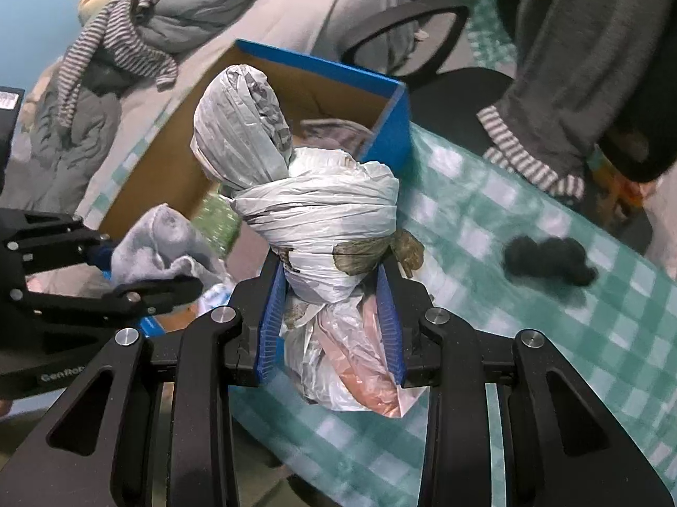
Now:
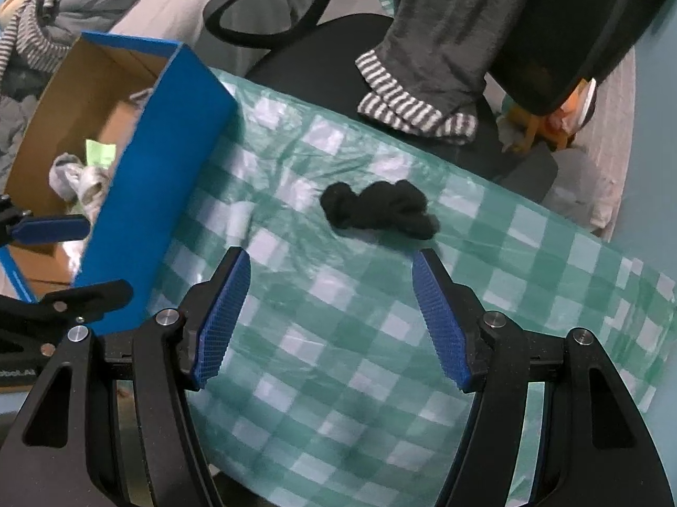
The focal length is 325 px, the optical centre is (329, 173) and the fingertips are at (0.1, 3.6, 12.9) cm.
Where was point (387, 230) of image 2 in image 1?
[553, 279]
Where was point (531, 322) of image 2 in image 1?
[637, 357]
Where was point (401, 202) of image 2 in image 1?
[573, 256]
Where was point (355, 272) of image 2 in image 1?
[520, 314]
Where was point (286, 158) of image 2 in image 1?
[465, 208]
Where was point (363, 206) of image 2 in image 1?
[544, 258]
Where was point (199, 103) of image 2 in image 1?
[387, 144]
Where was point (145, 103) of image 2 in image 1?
[352, 137]
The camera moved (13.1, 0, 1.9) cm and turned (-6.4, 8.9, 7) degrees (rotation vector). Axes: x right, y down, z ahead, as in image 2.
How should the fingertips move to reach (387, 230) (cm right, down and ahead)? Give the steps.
In image 1: (553, 279)
Lens distortion: too large to triangulate
Depth by eye ≈ 27.1 cm
Right of the camera = (x - centre x) · depth / focal length = (387 - 329) · 27.1 / 325 = 4.8 cm
Down from the camera = (y - centre y) · depth / focal length = (230 - 173) · 27.1 / 325 = 4.8 cm
Offset = (right, down, depth) - fingertips = (4.8, 4.8, 27.1) - (0.1, 3.6, 12.9) = (4.7, 1.2, 14.2) cm
Between the fingers? no
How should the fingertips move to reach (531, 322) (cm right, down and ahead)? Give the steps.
In image 1: (637, 357)
Lens distortion: too large to triangulate
Depth by eye ≈ 22.1 cm
Right of the camera ≈ 17.6 cm
Down from the camera ≈ 12.9 cm
Offset = (right, down, depth) - fingertips = (17.6, 12.9, 22.1) - (0.1, 3.6, 12.9) = (17.5, 9.3, 9.2) cm
Between the fingers? no
